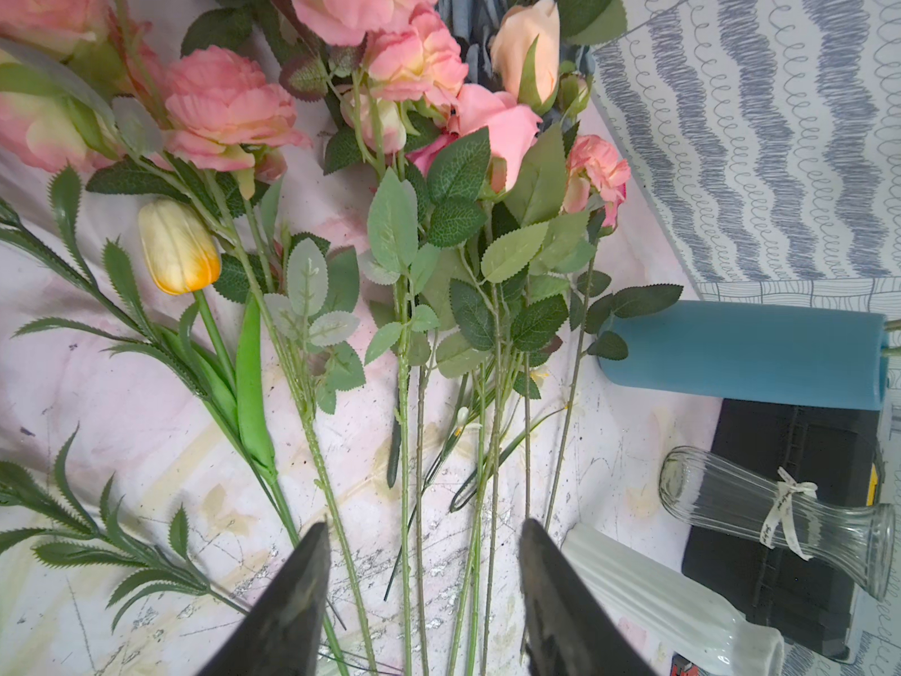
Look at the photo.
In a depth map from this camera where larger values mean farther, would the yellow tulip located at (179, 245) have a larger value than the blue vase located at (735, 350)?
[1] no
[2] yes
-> [1] no
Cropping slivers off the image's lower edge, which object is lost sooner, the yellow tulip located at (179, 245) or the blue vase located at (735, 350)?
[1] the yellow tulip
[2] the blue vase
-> [2] the blue vase
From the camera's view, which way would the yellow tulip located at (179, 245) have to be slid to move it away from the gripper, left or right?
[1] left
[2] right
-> [1] left
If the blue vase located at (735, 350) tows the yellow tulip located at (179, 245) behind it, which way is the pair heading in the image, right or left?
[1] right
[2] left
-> [1] right
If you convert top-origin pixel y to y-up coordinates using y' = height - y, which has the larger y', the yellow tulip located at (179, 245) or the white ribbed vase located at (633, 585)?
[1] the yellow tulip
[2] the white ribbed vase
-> [1] the yellow tulip
